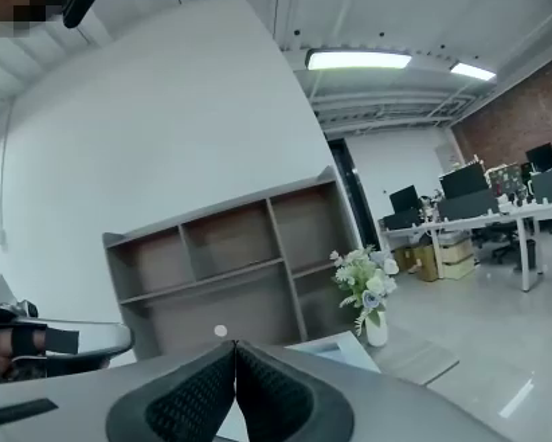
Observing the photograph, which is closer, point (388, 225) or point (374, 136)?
point (388, 225)

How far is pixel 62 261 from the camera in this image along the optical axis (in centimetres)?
65.0

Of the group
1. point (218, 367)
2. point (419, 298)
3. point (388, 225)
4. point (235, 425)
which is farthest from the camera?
point (388, 225)

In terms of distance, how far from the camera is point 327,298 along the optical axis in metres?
0.787

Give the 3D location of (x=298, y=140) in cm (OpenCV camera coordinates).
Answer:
(10.5, -35.3, 88.1)

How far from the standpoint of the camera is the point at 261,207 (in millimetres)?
779

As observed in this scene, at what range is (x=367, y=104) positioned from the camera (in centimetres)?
298.7

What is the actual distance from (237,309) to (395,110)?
4.393 m

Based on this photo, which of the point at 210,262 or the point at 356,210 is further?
the point at 356,210

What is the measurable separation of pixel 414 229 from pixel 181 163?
320.7cm

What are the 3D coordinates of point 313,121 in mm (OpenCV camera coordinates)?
(180, -455, 907)

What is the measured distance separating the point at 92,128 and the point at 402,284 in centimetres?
377.5

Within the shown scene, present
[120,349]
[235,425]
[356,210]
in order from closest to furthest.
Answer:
[120,349], [235,425], [356,210]

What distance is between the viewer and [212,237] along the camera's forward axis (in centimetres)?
76.8

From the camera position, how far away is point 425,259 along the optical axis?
8.504 ft

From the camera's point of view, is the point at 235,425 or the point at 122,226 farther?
the point at 122,226

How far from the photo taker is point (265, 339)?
73.1 cm

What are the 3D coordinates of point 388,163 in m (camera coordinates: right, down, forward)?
(2.279, -1.177, 3.919)

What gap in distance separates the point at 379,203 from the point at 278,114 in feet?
11.398

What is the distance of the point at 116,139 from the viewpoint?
0.779 m

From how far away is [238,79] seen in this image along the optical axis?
899 millimetres

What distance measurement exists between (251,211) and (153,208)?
0.417m

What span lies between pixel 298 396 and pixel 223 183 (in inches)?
31.99
